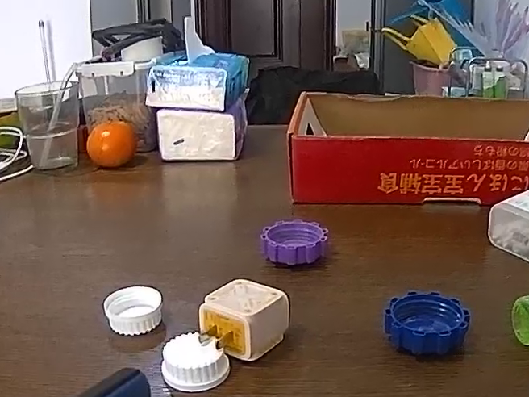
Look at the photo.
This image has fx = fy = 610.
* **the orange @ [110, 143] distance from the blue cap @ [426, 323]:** 48.9 centimetres
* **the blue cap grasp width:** 5.4 centimetres
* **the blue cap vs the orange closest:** the blue cap
